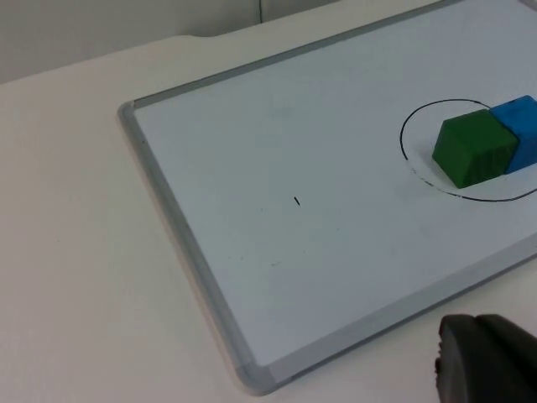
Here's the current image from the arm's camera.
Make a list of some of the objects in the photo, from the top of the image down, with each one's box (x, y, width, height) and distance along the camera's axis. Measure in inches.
- whiteboard: [120, 0, 417, 393], 20.3 in
- green cube: [433, 109, 86, 79], 18.7 in

